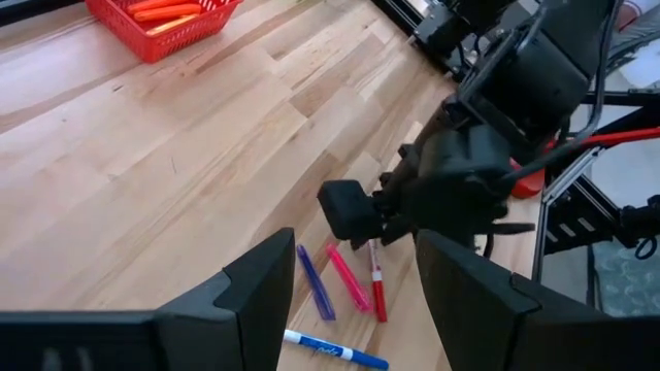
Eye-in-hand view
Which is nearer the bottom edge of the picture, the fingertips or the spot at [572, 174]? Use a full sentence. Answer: The fingertips are closer to the bottom edge than the spot at [572, 174].
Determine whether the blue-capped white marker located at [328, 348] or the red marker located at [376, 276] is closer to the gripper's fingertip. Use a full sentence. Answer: In the comparison of the blue-capped white marker located at [328, 348] and the red marker located at [376, 276], the gripper's nearest is the blue-capped white marker.
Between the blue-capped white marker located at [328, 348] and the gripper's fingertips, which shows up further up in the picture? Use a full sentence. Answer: In the picture, the gripper's fingertips appear further up.
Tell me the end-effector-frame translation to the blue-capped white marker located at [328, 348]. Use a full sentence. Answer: The TCP reaches the blue-capped white marker located at [328, 348] after a tool-frame translation of 1.5 cm to the left, 21.3 cm down and 16.6 cm forward.
